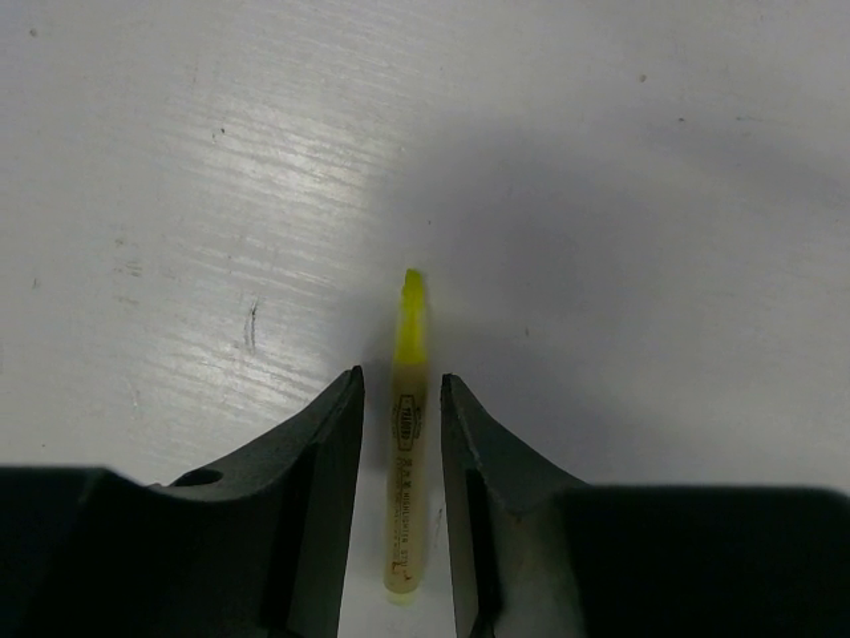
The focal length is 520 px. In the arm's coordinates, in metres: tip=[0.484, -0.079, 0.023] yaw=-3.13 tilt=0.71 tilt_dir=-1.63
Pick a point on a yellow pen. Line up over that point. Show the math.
Yellow pen: at (405, 479)
Spot straight below the gripper: (402, 383)
Error right in the picture: about 0.002 m
Error up in the picture: about -0.030 m
Picture right, in the arm's axes = (cos(yaw), sin(yaw)) = (cos(-3.13), sin(-3.13)) = (-1.000, -0.012)
Picture up, in the arm's axes = (-sin(yaw), cos(yaw)) = (0.012, -1.000)
Move = error right * picture right + error up * picture up = 0.002 * (-1.000, -0.012) + (-0.030) * (0.012, -1.000) = (-0.002, 0.030) m
Goal = tip + move = (0.484, -0.079) + (-0.002, 0.030) = (0.482, -0.049) m
Distance to move = sqrt((-0.002)^2 + 0.030^2) = 0.030 m
Already lined up (within 0.02 m)? 0.030 >= 0.02, so no
